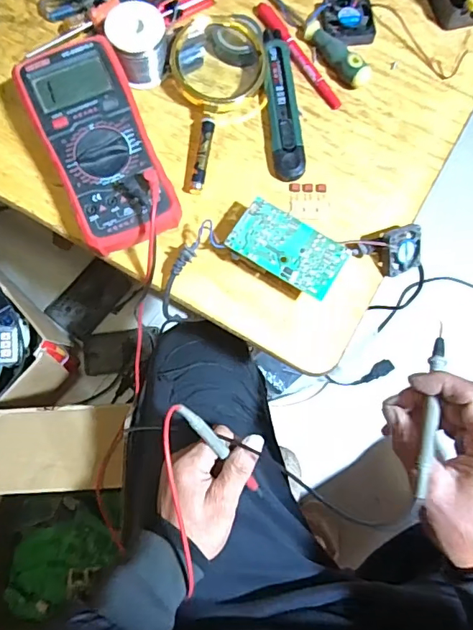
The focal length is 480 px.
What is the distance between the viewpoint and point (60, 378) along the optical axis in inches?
32.56

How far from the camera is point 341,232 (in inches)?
17.62

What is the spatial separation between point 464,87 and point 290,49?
178 mm

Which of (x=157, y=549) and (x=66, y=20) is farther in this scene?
(x=66, y=20)

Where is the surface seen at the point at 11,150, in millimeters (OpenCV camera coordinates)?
(-213, -156, 459)

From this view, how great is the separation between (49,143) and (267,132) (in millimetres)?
198

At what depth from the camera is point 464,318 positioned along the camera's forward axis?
1.053 meters

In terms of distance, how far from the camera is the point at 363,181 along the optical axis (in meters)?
0.455

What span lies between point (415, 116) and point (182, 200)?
244mm

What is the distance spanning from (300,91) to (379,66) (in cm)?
8.7

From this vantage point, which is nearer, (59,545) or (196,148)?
(196,148)

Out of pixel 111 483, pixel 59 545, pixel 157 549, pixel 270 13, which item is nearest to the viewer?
pixel 157 549

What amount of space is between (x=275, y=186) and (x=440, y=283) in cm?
74.1

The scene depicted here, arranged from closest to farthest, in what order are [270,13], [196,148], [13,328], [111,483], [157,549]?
[157,549], [196,148], [270,13], [111,483], [13,328]

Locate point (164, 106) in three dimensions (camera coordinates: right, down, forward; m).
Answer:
(-0.070, -0.203, 0.471)

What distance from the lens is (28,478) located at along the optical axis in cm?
59.4

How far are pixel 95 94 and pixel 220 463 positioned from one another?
34.1 cm

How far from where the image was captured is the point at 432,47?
494 mm

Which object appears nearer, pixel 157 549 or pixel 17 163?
pixel 157 549

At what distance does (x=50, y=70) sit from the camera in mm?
420

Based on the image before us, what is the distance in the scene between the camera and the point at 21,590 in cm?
71.0

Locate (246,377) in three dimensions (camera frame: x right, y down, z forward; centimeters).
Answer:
(1.1, 6.8, 52.6)

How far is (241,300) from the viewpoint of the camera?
0.429 m
